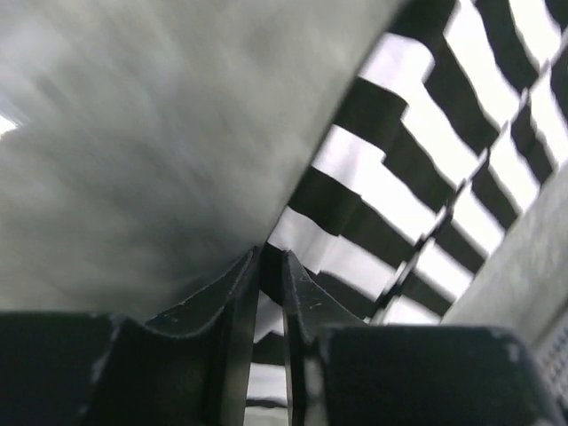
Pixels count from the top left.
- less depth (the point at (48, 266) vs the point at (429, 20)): point at (48, 266)
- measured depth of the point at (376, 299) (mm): 204
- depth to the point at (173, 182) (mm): 121
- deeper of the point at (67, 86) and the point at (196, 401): point at (67, 86)
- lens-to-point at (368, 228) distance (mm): 175
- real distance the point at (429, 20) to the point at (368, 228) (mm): 94
